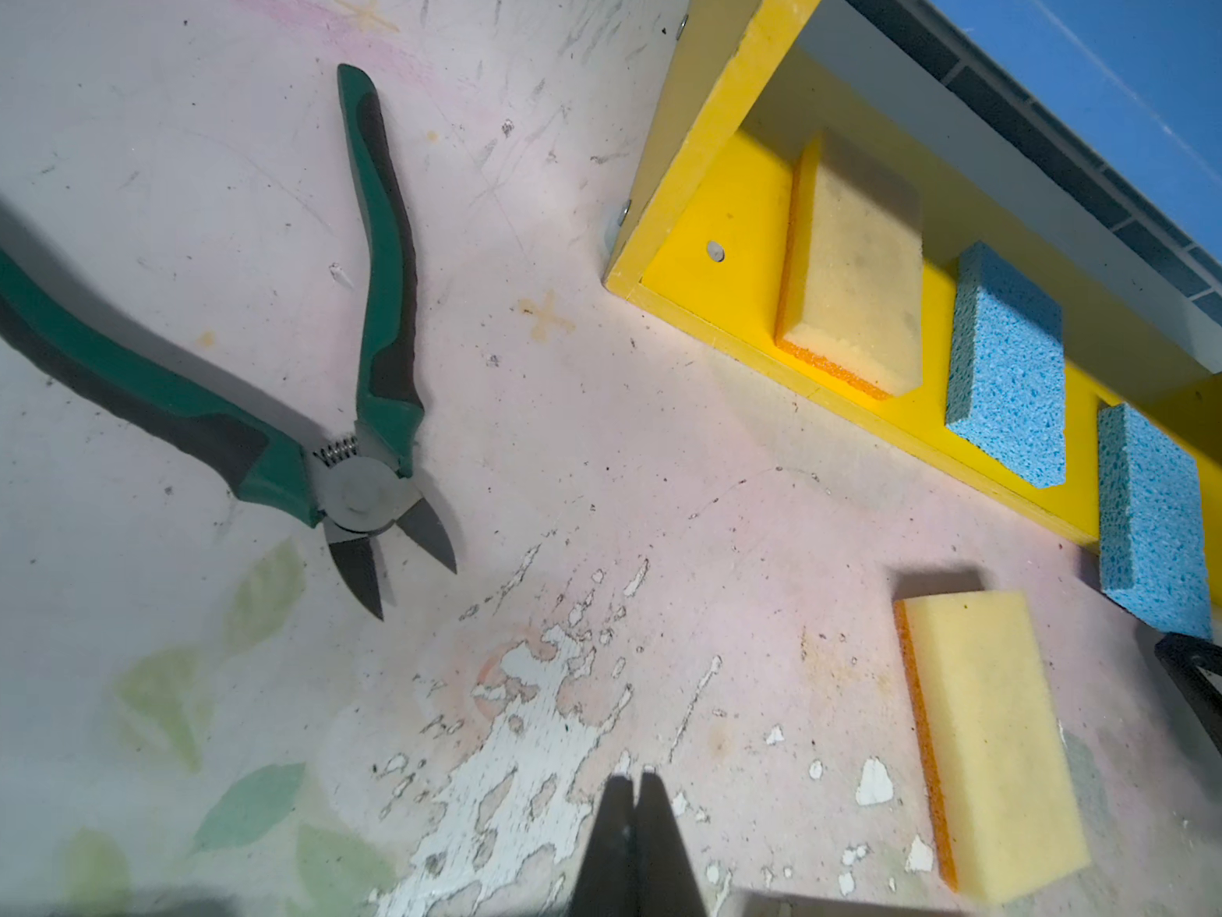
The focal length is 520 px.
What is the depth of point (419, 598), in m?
0.172
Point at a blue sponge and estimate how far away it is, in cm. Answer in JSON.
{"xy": [1005, 387], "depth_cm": 28.3}
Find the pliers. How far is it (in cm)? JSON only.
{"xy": [346, 484], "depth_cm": 15.8}
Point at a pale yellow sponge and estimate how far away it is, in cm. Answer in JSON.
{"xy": [1011, 838], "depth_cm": 22.0}
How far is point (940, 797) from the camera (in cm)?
23.0
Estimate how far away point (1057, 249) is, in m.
0.396
